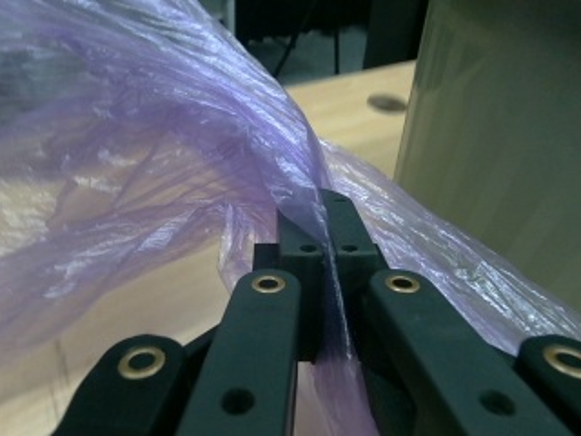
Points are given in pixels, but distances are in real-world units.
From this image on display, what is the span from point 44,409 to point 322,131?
327 mm

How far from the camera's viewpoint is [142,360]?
60mm

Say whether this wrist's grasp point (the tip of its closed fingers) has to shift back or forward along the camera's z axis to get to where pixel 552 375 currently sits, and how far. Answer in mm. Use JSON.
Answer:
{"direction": "back", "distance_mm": 59}

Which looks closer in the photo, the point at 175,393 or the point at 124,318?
the point at 175,393

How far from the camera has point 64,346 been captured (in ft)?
0.70

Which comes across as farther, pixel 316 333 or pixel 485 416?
pixel 316 333

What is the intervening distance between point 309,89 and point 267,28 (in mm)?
1908

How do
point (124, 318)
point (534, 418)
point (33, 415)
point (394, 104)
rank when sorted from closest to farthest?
point (534, 418)
point (33, 415)
point (124, 318)
point (394, 104)

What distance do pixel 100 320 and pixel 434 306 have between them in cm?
21.3

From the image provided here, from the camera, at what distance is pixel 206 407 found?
49mm

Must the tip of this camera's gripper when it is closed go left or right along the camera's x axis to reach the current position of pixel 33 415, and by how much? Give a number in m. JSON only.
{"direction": "left", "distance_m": 0.132}

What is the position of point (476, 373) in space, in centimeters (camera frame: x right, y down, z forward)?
(2.5, 2.1, 5.4)

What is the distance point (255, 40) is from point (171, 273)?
7.251ft

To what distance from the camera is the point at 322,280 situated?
0.09 m

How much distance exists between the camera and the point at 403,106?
1.559 ft

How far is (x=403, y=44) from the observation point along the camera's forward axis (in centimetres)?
142.8

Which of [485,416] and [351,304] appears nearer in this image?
[485,416]

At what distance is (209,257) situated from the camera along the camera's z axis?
26.9 centimetres

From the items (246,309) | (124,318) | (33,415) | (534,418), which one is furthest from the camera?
(124,318)

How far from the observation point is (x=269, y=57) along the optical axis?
221.4cm

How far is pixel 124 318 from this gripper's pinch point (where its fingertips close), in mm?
165

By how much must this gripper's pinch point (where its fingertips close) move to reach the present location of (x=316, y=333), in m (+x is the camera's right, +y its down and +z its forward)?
(-0.001, 0.018, -0.028)

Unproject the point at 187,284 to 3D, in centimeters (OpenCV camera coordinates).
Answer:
(-6.6, 4.3, 25.1)

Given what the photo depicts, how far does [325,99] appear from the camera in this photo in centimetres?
47.1

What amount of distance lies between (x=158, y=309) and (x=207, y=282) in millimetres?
35

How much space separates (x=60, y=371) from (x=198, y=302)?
8.1cm

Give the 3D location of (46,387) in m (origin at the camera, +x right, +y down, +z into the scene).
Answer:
(-0.126, 0.087, 0.198)
